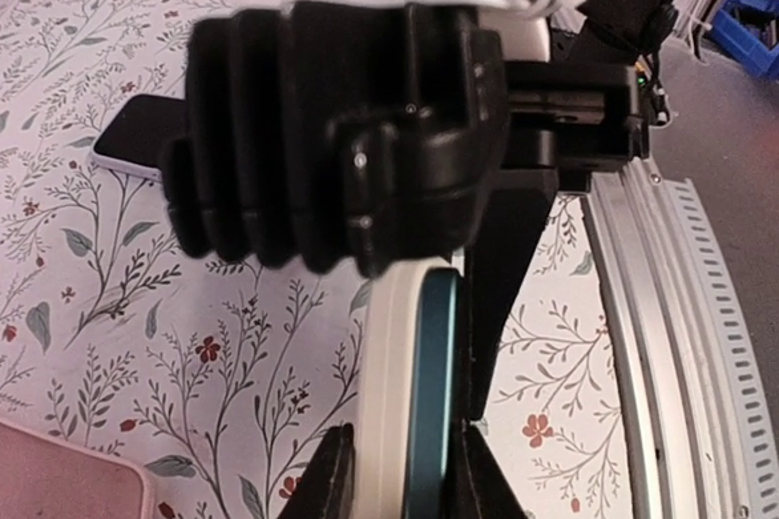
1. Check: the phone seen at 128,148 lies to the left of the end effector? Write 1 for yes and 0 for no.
1
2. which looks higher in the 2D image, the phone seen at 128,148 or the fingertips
The phone seen at 128,148
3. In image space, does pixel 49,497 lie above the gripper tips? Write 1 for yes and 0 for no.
0
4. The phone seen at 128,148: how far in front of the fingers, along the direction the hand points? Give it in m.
Roughly 0.211 meters
